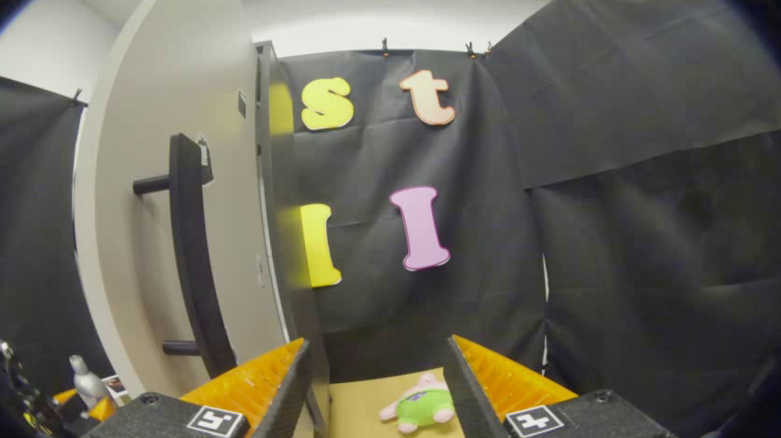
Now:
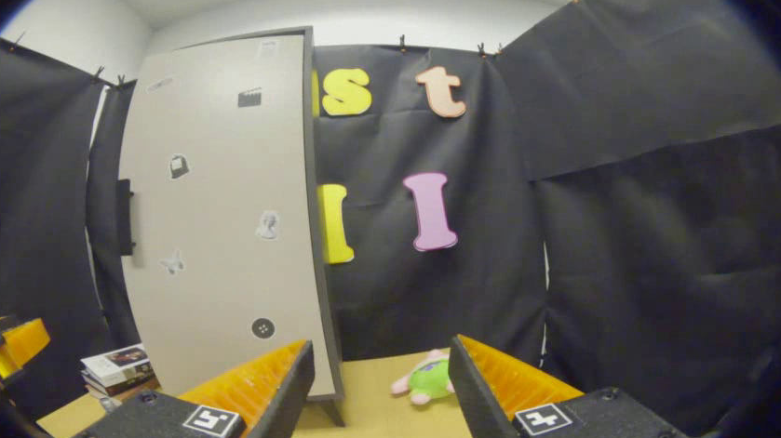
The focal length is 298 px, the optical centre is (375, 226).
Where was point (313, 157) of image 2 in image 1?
[270, 193]
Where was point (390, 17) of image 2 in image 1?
[372, 20]
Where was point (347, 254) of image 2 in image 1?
[334, 276]
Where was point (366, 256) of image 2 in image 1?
[353, 278]
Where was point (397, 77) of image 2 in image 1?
[380, 84]
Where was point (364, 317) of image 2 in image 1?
[352, 340]
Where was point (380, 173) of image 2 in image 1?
[365, 189]
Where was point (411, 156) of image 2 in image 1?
[398, 169]
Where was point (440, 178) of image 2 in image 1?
[429, 192]
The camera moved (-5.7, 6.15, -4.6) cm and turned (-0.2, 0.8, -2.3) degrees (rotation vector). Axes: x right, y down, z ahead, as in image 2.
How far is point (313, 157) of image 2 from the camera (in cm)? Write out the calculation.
In image 1: (270, 193)
Lens distortion: too large to triangulate
Depth ~ 45.9 cm
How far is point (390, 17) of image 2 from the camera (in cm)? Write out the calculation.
In image 1: (372, 20)
Lens distortion: too large to triangulate
Depth ~ 107.5 cm
